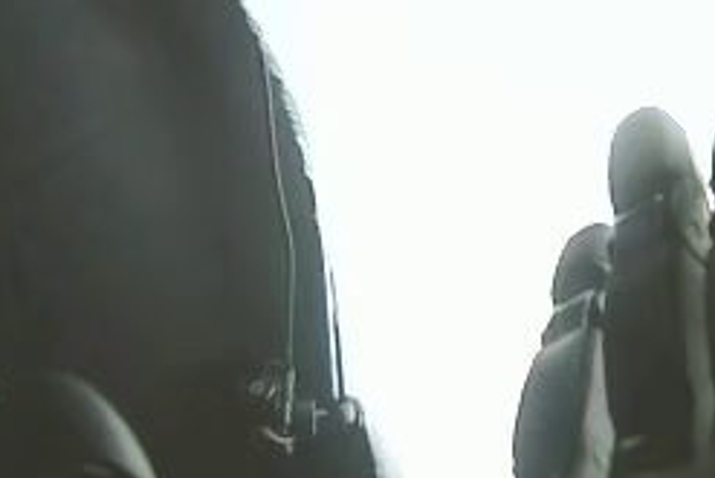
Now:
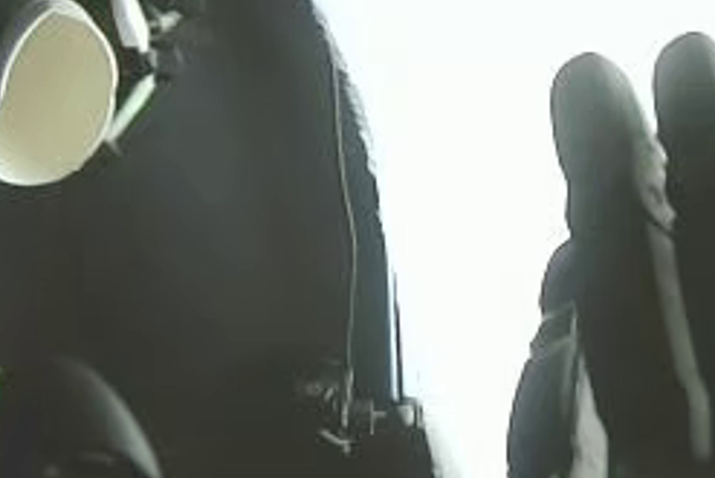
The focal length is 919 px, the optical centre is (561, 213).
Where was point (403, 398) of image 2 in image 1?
[344, 397]
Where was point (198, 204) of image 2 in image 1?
[135, 213]
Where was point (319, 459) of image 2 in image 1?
[262, 458]
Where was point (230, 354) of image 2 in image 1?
[170, 361]
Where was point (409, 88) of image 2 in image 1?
[341, 93]
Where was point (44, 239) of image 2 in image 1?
out of view
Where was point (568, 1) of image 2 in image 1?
[490, 6]
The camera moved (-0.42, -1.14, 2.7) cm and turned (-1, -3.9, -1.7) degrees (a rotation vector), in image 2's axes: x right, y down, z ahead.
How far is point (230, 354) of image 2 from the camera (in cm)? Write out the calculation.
In image 1: (170, 361)
Lens distortion: small
Corrected for the turn = (170, 361) rotated by (1, 3.9, 1.7) degrees = (239, 331)
Disparity in y = 331 − 354 = -23 px
Pixels from centre = 331 − 213 = 118 px
Depth = (focal length × move down − pixels from centre × move ahead) ÷ disparity = (919 × (-1.14) − 118 × 2.7) ÷ (-23) = (-1047.66 − 318.6) ÷ (-23) = -1366.26 ÷ (-23) = 59.4 cm
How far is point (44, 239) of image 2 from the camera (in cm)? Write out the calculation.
In image 1: out of view, so can't triangulate
Depth ≈ 56.9 cm
